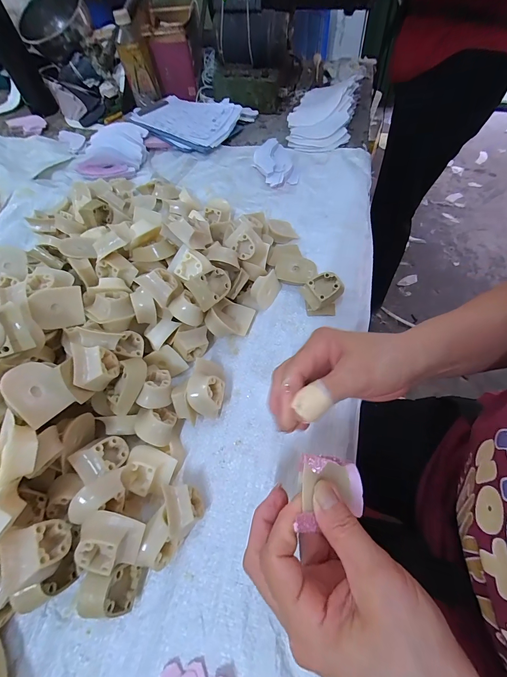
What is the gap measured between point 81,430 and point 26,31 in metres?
1.045

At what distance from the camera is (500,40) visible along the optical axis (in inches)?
20.33

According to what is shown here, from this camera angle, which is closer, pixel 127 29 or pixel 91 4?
pixel 127 29

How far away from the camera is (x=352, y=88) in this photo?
0.592m

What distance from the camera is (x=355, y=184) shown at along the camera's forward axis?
1.739 feet

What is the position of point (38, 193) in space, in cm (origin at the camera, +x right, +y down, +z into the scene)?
(-37.0, -25.2, 51.9)

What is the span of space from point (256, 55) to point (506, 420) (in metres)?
0.805

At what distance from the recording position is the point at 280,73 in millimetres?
648

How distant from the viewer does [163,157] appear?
610 mm

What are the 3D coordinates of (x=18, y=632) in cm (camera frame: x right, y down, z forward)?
(-19.5, 24.2, 28.0)

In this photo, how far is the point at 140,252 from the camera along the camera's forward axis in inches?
14.31

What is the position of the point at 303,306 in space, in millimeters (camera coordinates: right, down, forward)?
(69, -46, 412)

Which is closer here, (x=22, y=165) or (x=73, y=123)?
(x=22, y=165)

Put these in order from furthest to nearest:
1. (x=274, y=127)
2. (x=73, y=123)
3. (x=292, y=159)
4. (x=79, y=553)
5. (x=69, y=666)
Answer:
(x=73, y=123) > (x=274, y=127) > (x=292, y=159) > (x=69, y=666) > (x=79, y=553)

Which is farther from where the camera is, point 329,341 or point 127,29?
point 127,29

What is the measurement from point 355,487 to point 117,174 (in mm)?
637

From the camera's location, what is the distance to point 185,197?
1.653 ft

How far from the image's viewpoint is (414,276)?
1.281 m

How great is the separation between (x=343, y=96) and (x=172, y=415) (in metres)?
0.666

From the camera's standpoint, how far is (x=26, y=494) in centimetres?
28.5

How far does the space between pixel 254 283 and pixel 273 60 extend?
57.8 cm

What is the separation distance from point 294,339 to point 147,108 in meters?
0.635

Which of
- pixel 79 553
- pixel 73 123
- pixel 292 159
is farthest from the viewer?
pixel 73 123
